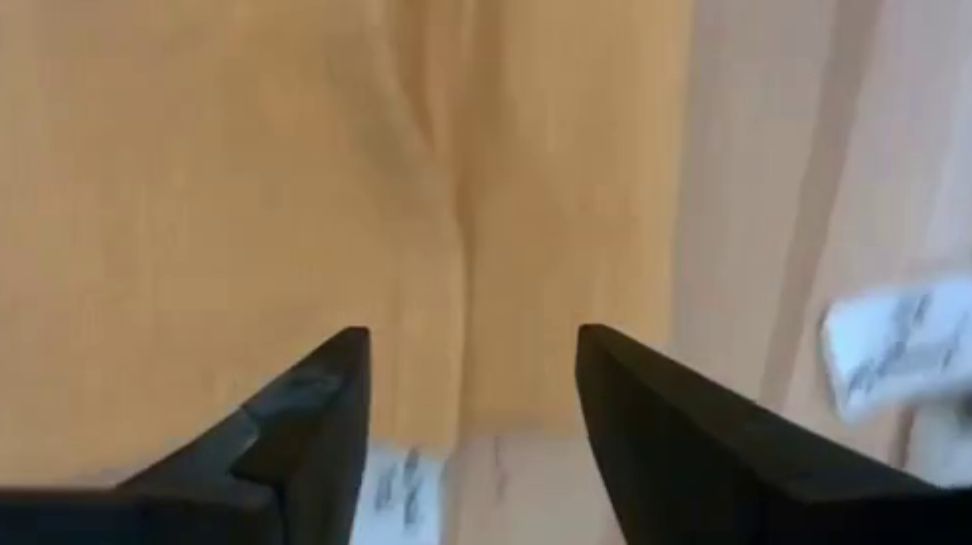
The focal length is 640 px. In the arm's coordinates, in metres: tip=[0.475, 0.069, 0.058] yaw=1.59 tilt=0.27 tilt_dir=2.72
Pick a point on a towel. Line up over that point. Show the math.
Towel: pixel (447, 196)
Spot straight below the gripper: (429, 298)
Offset right in the image ≈ 0.005 m
Offset up in the image ≈ 0.027 m
Image right, in the arm's axes = (cos(yaw), sin(yaw)) = (cos(1.59), sin(1.59)) = (-0.019, 1.000)
Image up, in the arm's axes = (-sin(yaw), cos(yaw)) = (-1.000, -0.019)
Move = offset right · image right + offset up · image up = 0.005 · (-0.019, 1.000) + 0.027 · (-1.000, -0.019) = (-0.027, 0.004) m
Target = tip + move = (0.475, 0.069) + (-0.027, 0.004) = (0.448, 0.073) m
Length of the move = √((-0.027)² + 0.004²) = 0.027 m
Lined up before moving (within 0.02 m)? 0.027 ≥ 0.02, so no
